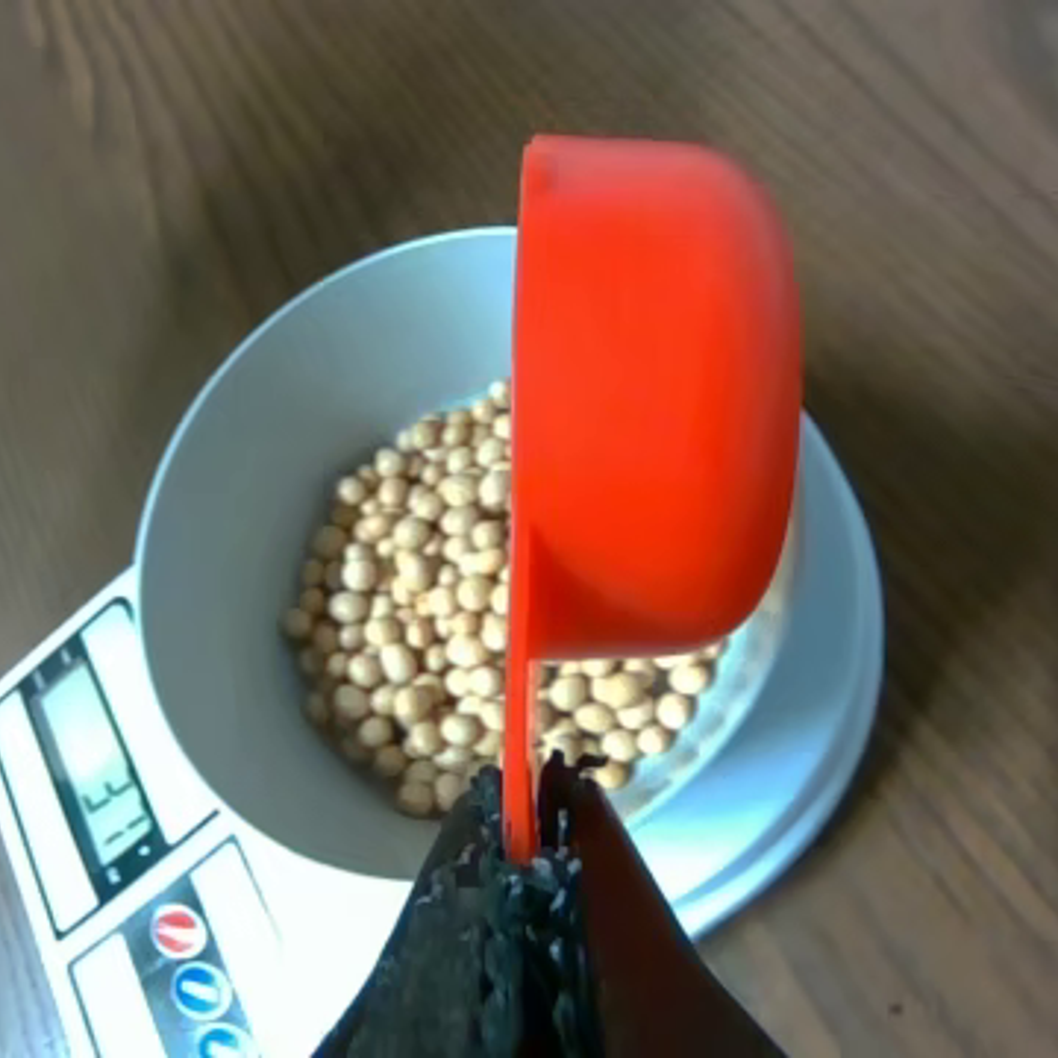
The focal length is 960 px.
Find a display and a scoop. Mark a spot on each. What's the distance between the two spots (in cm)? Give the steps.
Display: at (110, 803), depth: about 23.6 cm
Scoop: at (659, 365), depth: about 9.3 cm
Difference across the image: about 14.1 cm
Depth difference = 23.6 - 9.3 = 14.3 cm
Total distance = sqrt(difference across the image^2 + depth difference^2) = sqrt(14.1^2 + 14.3^2) = 20.1 cm
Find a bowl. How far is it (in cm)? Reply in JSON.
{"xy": [383, 348], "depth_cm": 19.9}
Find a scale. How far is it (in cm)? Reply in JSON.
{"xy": [207, 938], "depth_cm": 21.5}
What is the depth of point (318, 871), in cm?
14.7
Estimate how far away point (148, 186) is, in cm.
34.2
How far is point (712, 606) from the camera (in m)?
0.100
